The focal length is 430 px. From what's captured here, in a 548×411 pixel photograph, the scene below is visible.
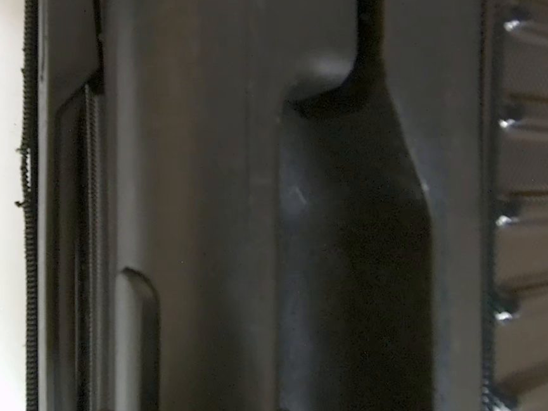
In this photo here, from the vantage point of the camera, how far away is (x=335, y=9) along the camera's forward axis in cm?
8.6

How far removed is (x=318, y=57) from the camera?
84 mm

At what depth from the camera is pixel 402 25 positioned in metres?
0.092

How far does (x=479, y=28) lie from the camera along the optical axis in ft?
0.319

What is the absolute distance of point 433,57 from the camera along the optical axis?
0.094 meters

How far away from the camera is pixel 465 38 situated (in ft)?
0.315

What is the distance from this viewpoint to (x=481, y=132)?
99 millimetres
